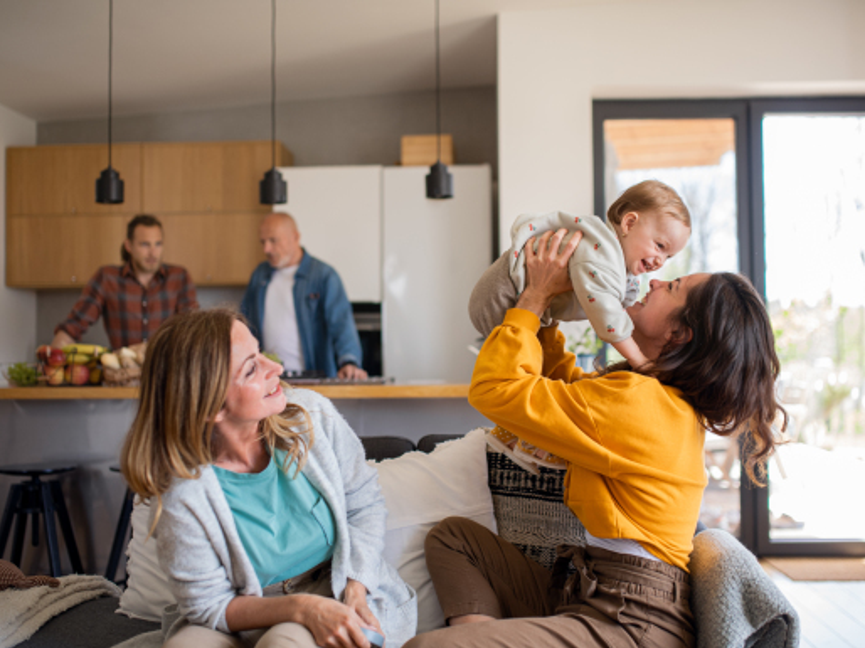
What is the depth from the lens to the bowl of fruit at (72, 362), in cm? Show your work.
Opposite edges: (36, 351), (107, 351)
Real span parallel to the image plane ≈ 30.7 cm
Span in the image = 107 - 36 = 71 px
Focal length ≈ 690 px
Depth = focal length × real span / span in the image = 690 × 30.7 / 71 = 298.4 cm
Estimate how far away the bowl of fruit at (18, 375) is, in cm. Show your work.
Opposite edges: (2, 374), (38, 374)
Real span parallel to the image plane ≈ 15.6 cm
Span in the image = 38 - 2 = 36 px
Depth = focal length × real span / span in the image = 690 × 15.6 / 36 = 299.0 cm
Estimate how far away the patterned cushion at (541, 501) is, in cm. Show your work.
Opposite edges: (509, 458), (546, 568)
Real span parallel to the image plane ≈ 27.7 cm
Span in the image = √((546 - 509)² + (568 - 458)²) = 116 px
Depth = focal length × real span / span in the image = 690 × 27.7 / 116 = 164.8 cm
